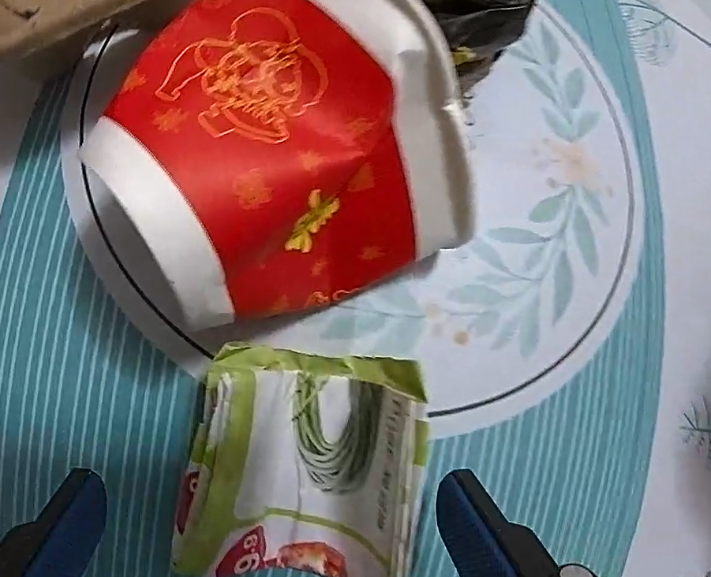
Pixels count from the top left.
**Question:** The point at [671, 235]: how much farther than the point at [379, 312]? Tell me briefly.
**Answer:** 2.8 cm more distance.

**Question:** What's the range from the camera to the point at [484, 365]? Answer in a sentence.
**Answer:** It's about 12.8 cm away.

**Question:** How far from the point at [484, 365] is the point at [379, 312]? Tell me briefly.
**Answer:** Around 3.3 cm.

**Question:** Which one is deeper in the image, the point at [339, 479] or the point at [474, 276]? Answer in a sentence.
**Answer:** That would be the point at [474, 276].

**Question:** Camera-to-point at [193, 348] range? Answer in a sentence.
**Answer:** I'd estimate 11.4 cm.

